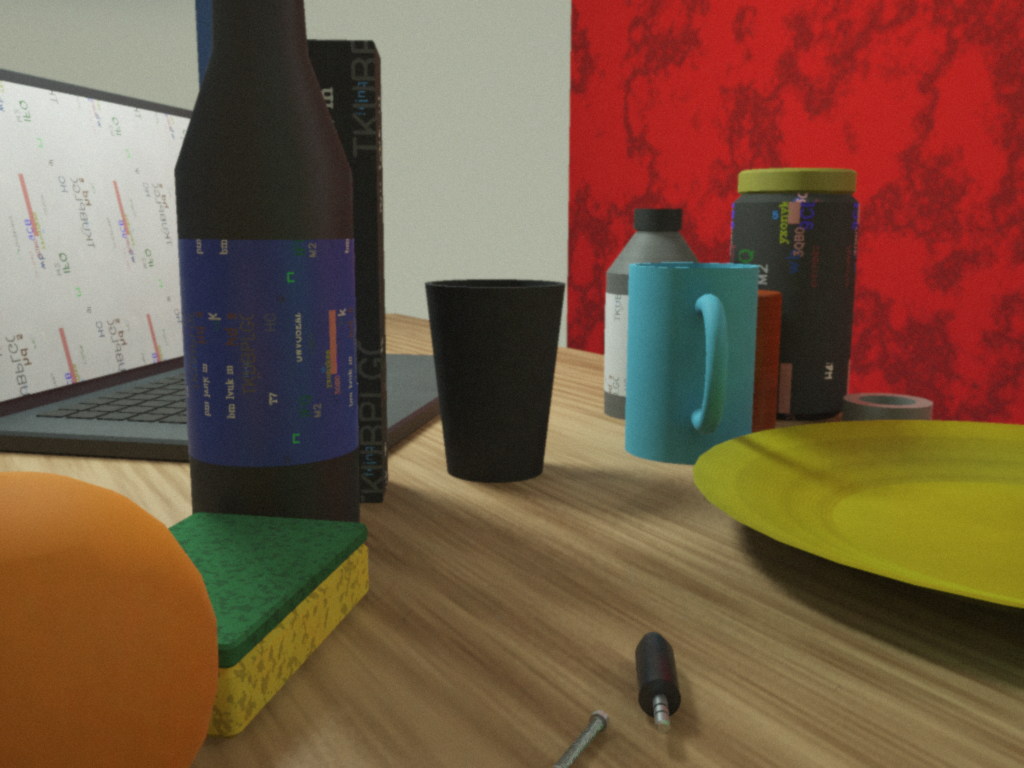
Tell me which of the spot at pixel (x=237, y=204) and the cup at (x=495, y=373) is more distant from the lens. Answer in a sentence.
The more distant is the cup at (x=495, y=373).
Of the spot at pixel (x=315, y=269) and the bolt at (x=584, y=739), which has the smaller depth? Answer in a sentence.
It looks like the bolt at (x=584, y=739) is nearer.
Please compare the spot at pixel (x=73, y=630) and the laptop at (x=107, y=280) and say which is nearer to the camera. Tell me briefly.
The spot at pixel (x=73, y=630), I think.
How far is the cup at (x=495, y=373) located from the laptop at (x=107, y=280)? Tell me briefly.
Just about 35.1 cm.
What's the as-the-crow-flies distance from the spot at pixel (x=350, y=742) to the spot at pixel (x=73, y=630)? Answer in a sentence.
It's about 9.2 cm.
